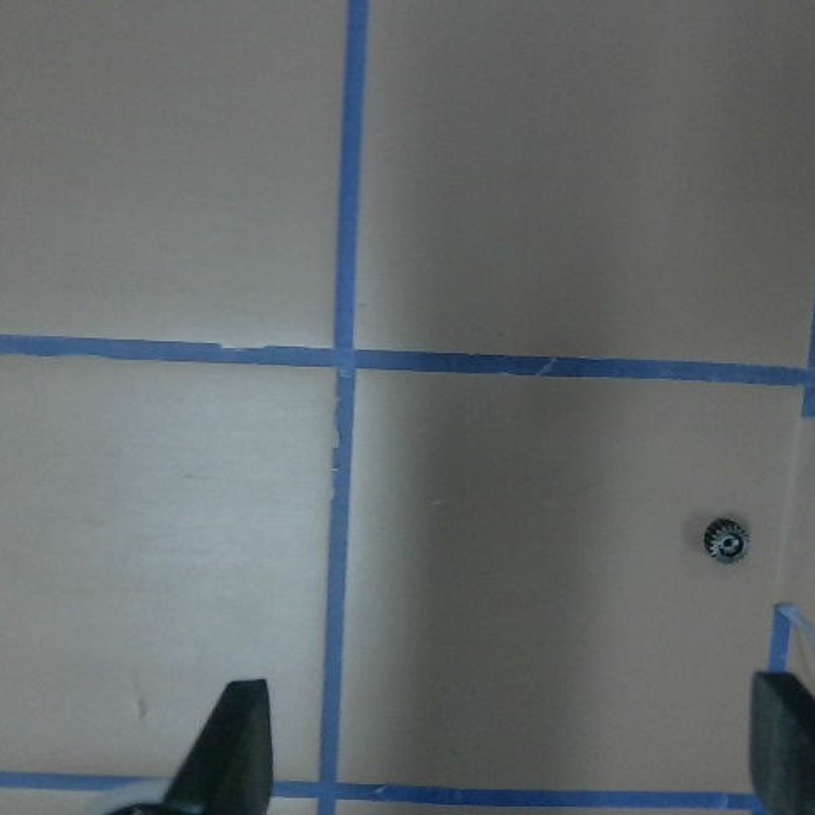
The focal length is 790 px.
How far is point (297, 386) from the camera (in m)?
0.406
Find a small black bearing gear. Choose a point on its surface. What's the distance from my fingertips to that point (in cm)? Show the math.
Where the fingertips would meet: at (505, 693), depth ≈ 16.0 cm
Small black bearing gear: at (724, 535), depth ≈ 41.4 cm
Forward = object depth - fingertip depth = 41.4 - 16.0 = 25.4 cm
Right of the fingertips ≈ 13.5 cm
Down from the fingertips ≈ 0.8 cm
Total distance = sqrt(forward^2 + right^2 + down^2) = sqrt(25.4^2 + 13.5^2 + 0.8^2) = 28.8 cm
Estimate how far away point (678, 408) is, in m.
0.409
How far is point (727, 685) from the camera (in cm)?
43.3
